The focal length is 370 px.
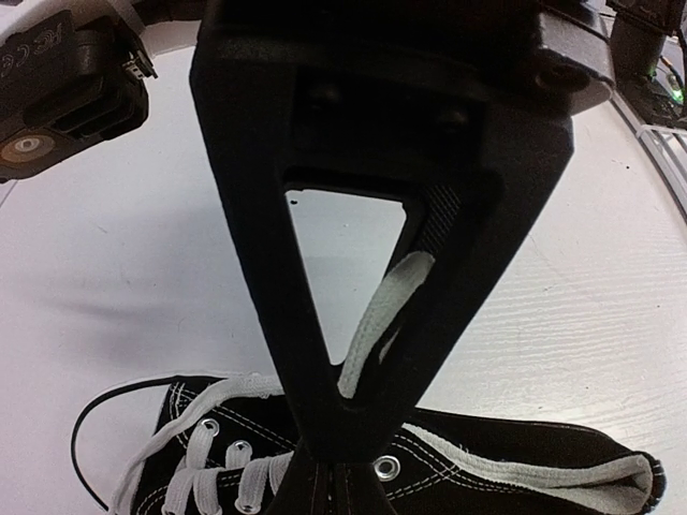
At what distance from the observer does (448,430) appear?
0.119 meters

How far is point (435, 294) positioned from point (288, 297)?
0.085ft

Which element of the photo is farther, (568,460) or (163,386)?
(163,386)

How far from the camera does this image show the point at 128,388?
14.4 centimetres

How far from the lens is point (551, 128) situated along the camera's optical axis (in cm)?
5.1

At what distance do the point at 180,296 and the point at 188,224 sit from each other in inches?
2.35

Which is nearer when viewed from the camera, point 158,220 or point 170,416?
point 170,416

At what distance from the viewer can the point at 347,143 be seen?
2.19 inches

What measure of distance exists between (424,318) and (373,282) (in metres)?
0.138

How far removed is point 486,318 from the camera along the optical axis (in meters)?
0.179

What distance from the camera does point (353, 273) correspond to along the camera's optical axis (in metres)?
0.207

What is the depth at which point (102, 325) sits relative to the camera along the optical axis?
20.7 centimetres

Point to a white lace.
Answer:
(381,317)

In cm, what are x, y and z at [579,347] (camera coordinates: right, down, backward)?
(13.0, 5.1, -16.0)

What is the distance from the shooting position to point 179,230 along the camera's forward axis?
246 mm

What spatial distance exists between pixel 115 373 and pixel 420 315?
0.201 m

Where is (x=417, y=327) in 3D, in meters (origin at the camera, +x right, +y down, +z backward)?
(0.015, 0.014, -0.064)

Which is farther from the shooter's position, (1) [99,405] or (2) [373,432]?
(1) [99,405]
